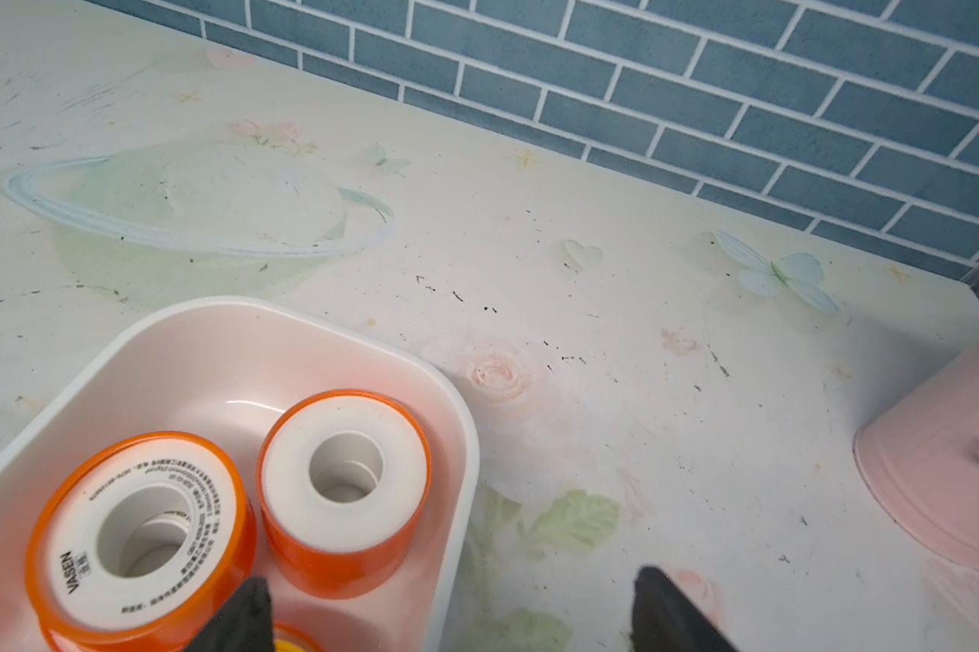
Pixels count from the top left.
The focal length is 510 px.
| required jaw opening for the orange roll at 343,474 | 0.07 m |
